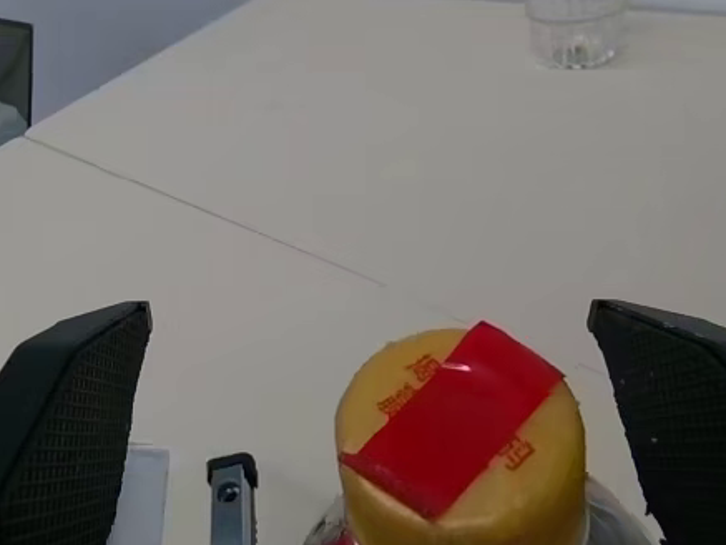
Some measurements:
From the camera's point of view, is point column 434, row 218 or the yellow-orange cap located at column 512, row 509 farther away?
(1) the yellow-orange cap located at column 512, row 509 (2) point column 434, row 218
2

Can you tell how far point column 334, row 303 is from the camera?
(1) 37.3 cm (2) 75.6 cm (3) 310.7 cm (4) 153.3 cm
1

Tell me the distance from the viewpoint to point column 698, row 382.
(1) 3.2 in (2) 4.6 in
1

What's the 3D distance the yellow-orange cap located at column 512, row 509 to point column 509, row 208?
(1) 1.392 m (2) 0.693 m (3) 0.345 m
3

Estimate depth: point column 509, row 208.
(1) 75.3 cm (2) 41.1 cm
2

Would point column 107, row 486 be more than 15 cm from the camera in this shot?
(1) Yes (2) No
2

